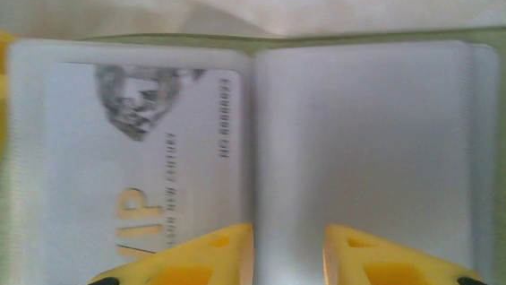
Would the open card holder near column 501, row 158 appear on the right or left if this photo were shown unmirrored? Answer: Right
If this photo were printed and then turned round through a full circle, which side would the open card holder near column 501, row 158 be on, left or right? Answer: Right
